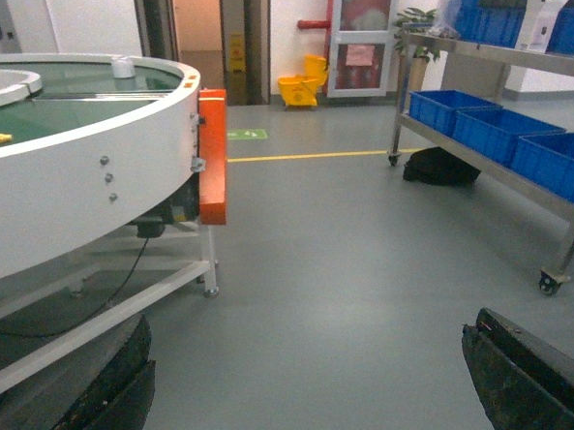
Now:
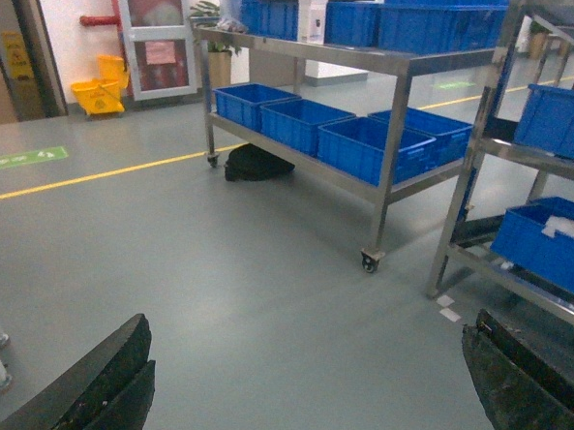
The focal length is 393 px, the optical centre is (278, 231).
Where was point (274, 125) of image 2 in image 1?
[468, 131]
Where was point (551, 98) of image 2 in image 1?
out of view
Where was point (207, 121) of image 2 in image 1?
[397, 121]
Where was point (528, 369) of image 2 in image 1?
on the gripper
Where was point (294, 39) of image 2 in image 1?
[512, 46]
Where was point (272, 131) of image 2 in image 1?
[464, 136]
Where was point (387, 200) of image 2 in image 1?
out of view
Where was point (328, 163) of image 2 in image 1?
[522, 174]
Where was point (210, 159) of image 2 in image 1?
[391, 157]
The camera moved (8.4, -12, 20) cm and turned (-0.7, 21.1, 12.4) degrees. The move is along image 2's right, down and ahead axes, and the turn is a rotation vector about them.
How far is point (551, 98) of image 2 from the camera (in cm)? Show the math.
Match in image 1: out of view, so can't triangulate
Depth by eye: about 112.1 cm
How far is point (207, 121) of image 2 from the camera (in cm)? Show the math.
Match in image 1: (397, 121)
Lens distortion: small
With the camera's turn undone = (397, 121) rotated by (0.7, -21.1, -12.4) degrees = (224, 112)
Disparity in x = 224 - 207 = 17 px
Pixels from centre = 224 - 278 = -54 px
Depth = (focal length * move right - pixels from centre * move ahead) / disparity = (393 * 8.4 - (-54) * 20) / 17 = (3301.2 - (-1080)) / 17 = 4381.2 / 17 = 257.7 cm
